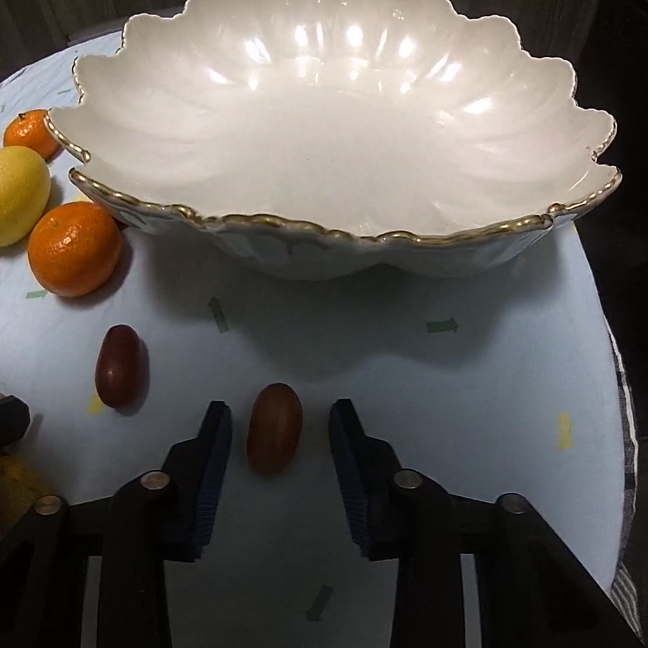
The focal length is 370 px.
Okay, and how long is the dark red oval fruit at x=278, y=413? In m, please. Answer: 0.032 m
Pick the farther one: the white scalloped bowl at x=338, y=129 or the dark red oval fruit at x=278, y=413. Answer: The white scalloped bowl
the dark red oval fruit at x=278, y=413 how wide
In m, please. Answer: 0.017 m
